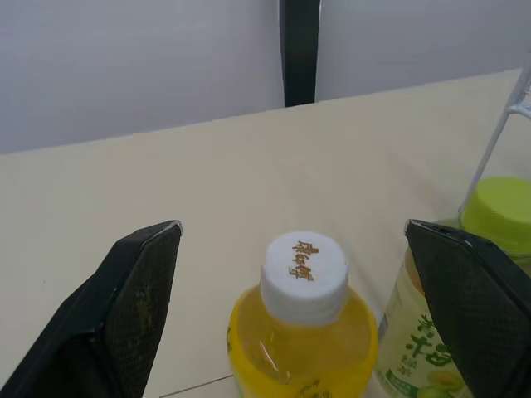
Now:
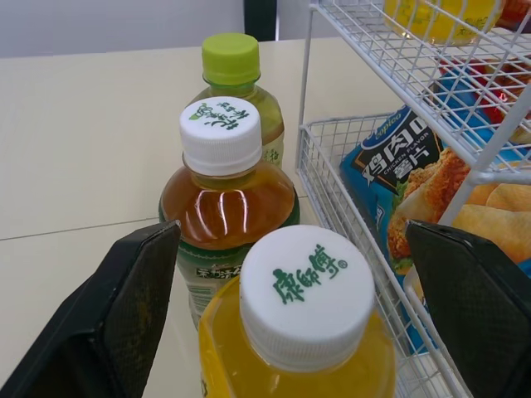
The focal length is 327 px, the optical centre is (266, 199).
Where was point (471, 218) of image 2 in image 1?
out of view
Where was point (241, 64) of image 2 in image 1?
out of view
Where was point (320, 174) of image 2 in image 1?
hidden
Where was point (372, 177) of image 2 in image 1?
out of view
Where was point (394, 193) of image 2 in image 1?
out of view
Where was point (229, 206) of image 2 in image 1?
out of view
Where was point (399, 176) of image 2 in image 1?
out of view
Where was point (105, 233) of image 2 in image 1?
hidden
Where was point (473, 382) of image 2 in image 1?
on the gripper
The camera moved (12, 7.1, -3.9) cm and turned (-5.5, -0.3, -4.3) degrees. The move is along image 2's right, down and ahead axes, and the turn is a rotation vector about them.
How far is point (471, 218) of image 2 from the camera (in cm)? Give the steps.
Match in image 1: out of view, so can't triangulate
Depth by eye ≈ 17.2 cm
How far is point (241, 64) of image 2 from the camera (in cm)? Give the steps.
Match in image 1: out of view, so can't triangulate
Depth by eye ≈ 16.1 cm
